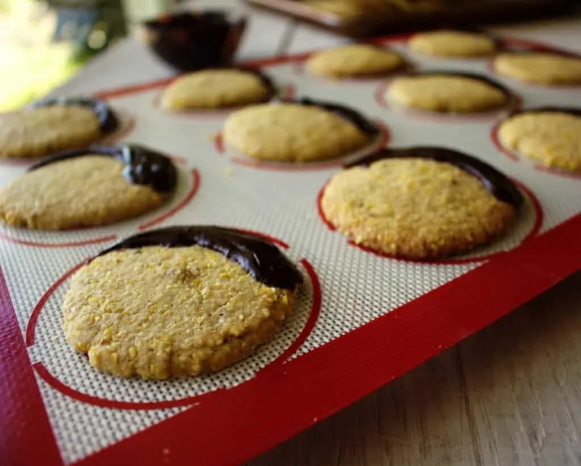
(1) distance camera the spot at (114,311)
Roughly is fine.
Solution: Approximately 20 centimeters
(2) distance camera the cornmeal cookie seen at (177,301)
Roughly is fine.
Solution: Approximately 20 centimeters
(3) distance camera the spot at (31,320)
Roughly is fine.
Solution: Approximately 20 centimeters
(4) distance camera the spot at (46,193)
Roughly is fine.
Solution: Approximately 25 centimeters
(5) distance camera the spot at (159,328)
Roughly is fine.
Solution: Approximately 19 centimeters
